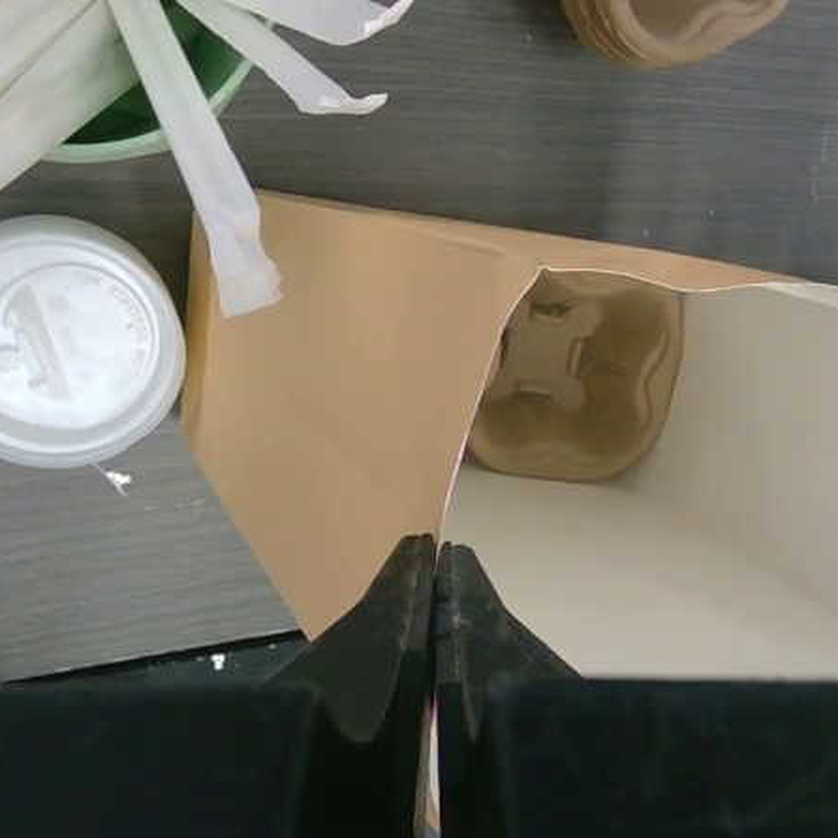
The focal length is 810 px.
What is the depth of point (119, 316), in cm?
31.4
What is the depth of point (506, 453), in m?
0.366
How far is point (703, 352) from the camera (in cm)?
33.7
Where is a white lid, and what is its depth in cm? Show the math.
Position in the image: (49, 339)
Edges: (18, 463), (86, 225)
Size in pixels = √((86 - 18)² + (463 - 225)²) = 248 px
True size ≈ 9.5 cm
Depth = focal length · true size / size in pixels = 810 · 9.5 / 248 = 31.0 cm
